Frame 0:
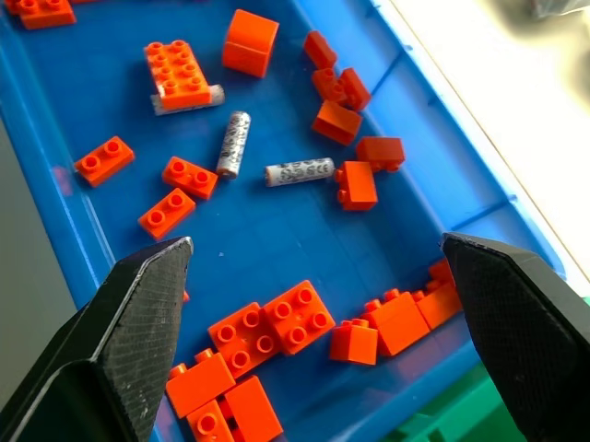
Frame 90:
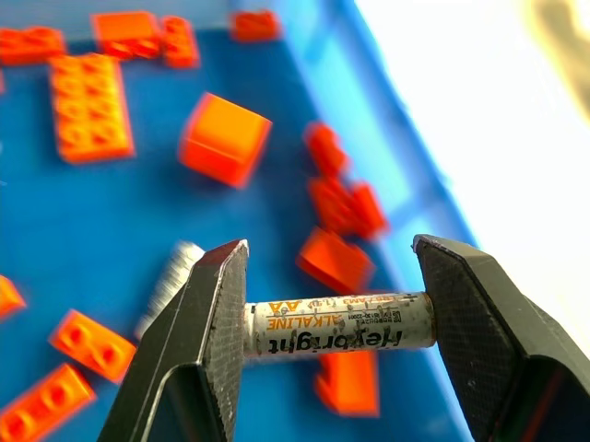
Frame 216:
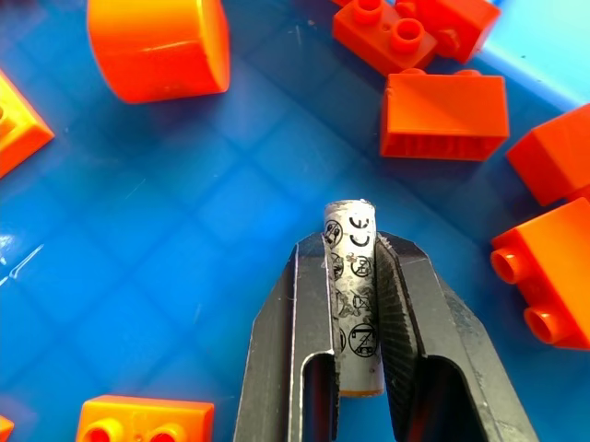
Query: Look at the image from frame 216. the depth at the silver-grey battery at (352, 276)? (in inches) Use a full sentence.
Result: Measured from the camera, the silver-grey battery at (352, 276) is 3.5 inches away.
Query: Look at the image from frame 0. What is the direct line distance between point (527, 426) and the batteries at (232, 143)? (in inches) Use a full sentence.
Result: The 3D distance between point (527, 426) and the batteries at (232, 143) comes to 7.7 inches.
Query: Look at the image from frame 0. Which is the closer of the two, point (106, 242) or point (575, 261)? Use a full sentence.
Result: Between point (106, 242) and point (575, 261), the one that comes first in depth is point (106, 242).
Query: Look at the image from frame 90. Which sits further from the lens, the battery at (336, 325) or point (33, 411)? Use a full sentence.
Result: Of point (33, 411) and the battery at (336, 325), the camera is farther from point (33, 411).
